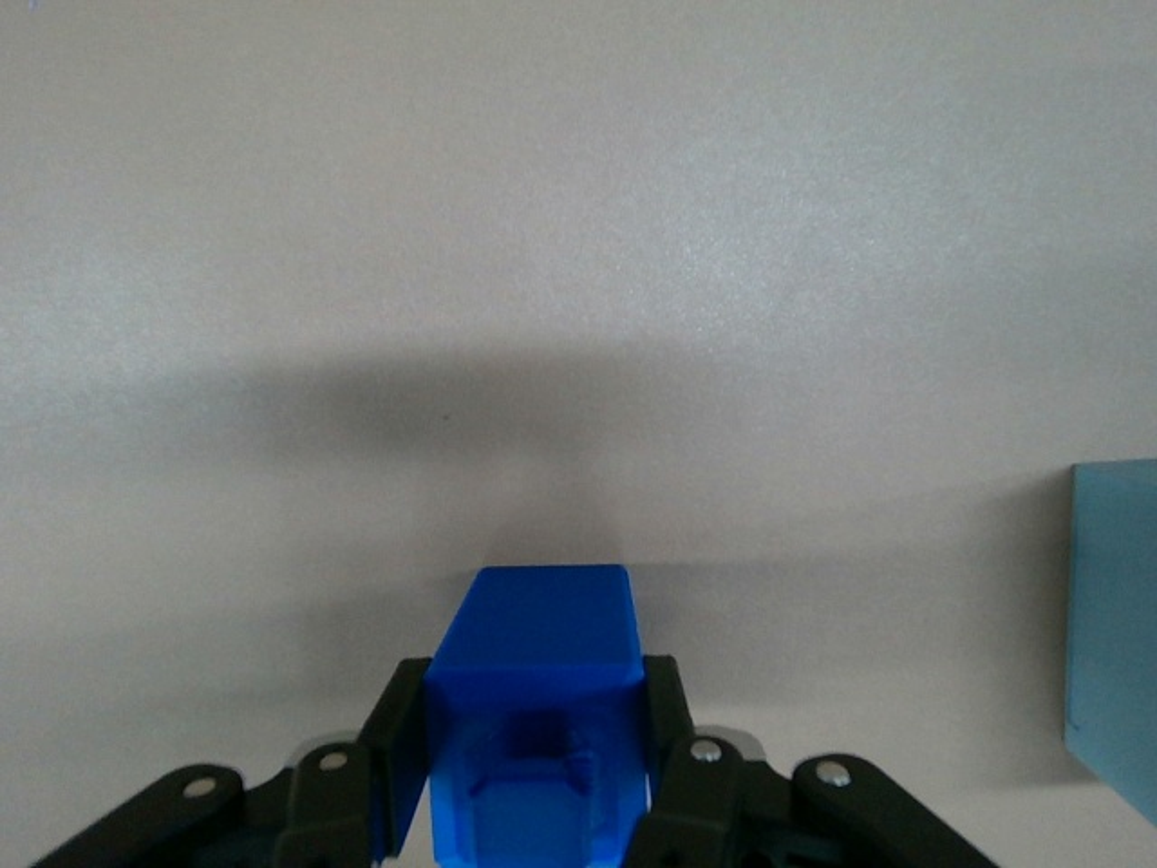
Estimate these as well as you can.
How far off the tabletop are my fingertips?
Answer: approximately 5.6cm
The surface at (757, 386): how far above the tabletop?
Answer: approximately 0.0cm
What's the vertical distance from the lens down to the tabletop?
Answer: approximately 20.1cm
